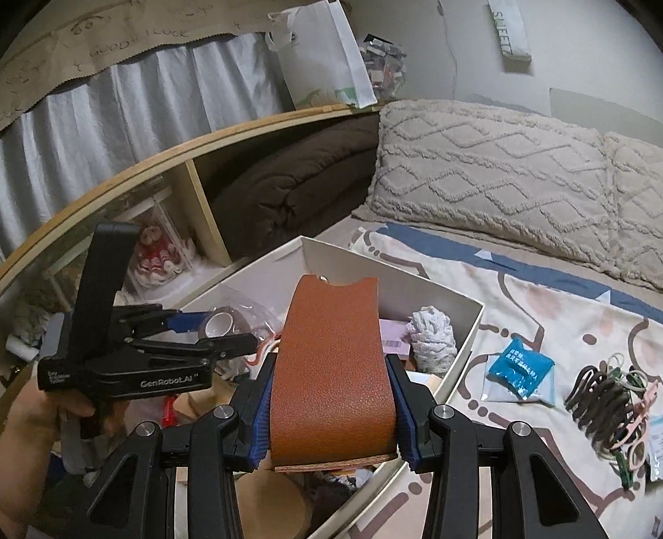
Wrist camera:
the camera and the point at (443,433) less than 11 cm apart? Yes.
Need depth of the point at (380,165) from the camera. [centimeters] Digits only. 68.8
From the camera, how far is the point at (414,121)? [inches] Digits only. 24.4
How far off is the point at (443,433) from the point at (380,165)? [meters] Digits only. 0.711
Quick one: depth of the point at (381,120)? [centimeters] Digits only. 70.1
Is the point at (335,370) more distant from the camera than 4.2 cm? Yes.
